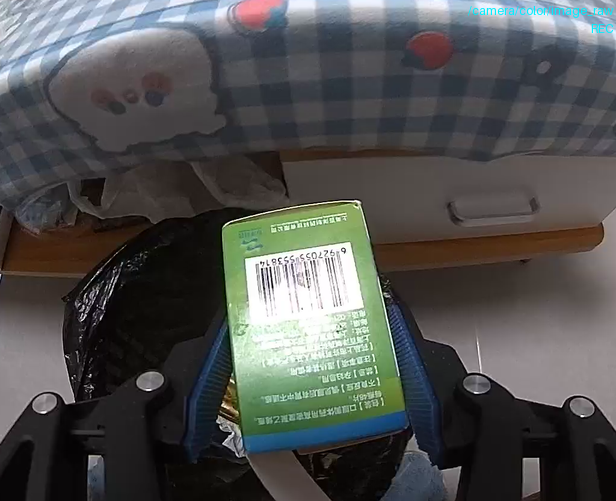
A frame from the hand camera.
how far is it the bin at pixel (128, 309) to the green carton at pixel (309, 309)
277 mm
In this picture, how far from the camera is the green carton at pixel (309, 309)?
107 mm
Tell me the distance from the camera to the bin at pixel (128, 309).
321 mm
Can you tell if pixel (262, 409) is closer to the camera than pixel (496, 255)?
yes
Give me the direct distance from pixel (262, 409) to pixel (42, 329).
692 mm
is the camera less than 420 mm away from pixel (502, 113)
yes
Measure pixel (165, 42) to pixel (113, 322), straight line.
255 mm
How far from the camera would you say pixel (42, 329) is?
566 mm
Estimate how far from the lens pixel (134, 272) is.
315 mm
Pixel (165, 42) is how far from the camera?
142 mm
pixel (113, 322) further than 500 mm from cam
no
